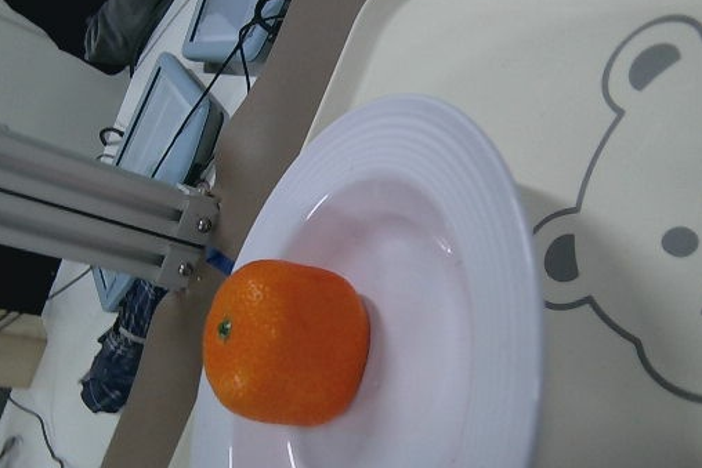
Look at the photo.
Verify: width of the orange @ 288,340 > 40 mm?
Answer: Yep.
The plate @ 455,332 is how far from the camera in mm?
Answer: Roughly 219 mm.
